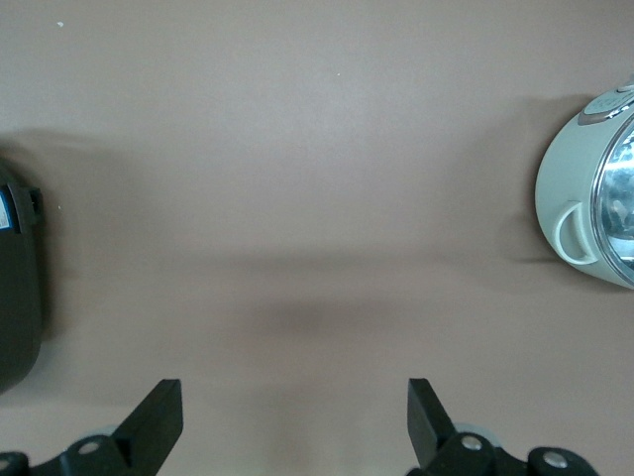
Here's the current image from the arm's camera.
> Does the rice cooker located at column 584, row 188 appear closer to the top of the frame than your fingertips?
Yes.
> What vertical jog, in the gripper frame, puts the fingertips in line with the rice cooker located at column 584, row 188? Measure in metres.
0.098 up
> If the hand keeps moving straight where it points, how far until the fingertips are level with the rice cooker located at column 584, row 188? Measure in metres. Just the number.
0.259
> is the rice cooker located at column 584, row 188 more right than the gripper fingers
Yes.
